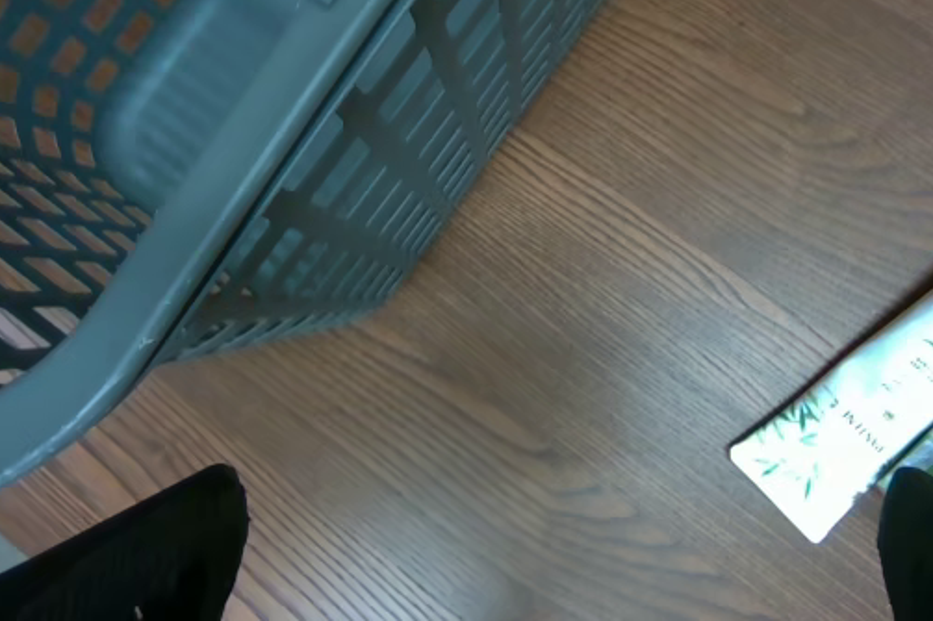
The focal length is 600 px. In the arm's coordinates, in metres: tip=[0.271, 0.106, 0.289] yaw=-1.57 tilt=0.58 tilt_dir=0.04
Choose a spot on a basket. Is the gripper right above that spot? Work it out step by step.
Basket: pixel (223, 167)
Where the gripper would land: (565, 396)
Error right in the picture ~ -0.077 m
Error up in the picture ~ 0.066 m
Picture right, in the arm's axes = (cos(yaw), sin(yaw)) = (cos(-1.57), sin(-1.57)) = (0.001, -1.000)
Picture up, in the arm's axes = (-sin(yaw), cos(yaw)) = (1.000, 0.001)
Move = error right * picture right + error up * picture up = -0.077 * (0.001, -1.000) + 0.066 * (1.000, 0.001) = (0.066, 0.077) m
Goal = tip + move = (0.271, 0.106) + (0.066, 0.077) = (0.337, 0.183) m
Distance to move = sqrt(0.066**2 + 0.077**2) = 0.101 m
Lined up (within 0.02 m)? 0.101 >= 0.02, so no
